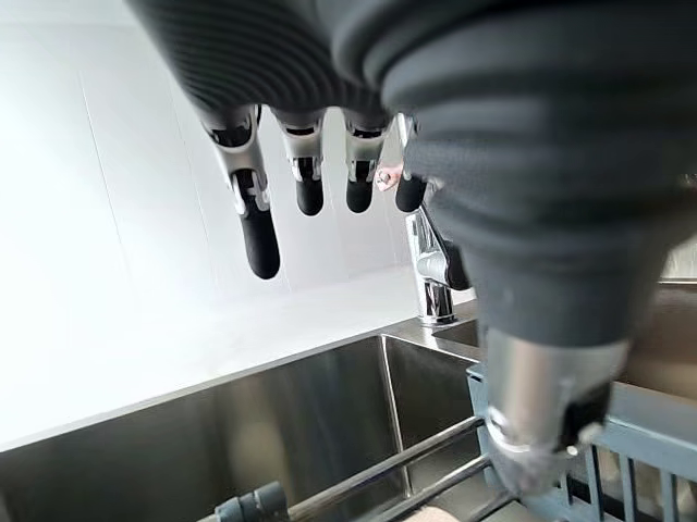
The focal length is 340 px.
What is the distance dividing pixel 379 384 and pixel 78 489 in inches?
10.58

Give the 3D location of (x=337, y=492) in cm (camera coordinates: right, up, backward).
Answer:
(-1.1, -12.7, -20.4)

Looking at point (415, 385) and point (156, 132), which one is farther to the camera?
point (156, 132)

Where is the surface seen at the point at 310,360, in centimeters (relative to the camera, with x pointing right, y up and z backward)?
(-4.5, -8.2, -34.7)

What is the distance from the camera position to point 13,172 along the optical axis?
1.785 ft

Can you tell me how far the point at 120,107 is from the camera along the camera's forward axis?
605 millimetres

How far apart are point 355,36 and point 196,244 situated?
2.217ft

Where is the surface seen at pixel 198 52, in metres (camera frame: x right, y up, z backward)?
(-0.030, 0.044, -0.065)

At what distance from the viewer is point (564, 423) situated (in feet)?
0.222

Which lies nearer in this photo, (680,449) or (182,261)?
(680,449)

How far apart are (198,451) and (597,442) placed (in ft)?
0.967

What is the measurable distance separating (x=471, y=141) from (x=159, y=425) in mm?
331

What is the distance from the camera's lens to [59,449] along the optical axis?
26.0cm

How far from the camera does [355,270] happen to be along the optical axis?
32.24 inches

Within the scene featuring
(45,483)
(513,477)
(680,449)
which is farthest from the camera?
(45,483)

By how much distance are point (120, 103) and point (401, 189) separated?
0.674m

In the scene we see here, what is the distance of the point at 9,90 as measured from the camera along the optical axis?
538mm

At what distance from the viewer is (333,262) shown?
0.794m

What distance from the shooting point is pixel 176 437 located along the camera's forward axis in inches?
11.47

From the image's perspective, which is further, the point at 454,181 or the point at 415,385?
the point at 415,385

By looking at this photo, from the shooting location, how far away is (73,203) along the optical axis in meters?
0.578

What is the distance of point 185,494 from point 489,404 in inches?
12.33

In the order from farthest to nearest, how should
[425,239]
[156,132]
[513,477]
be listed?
[156,132] → [425,239] → [513,477]
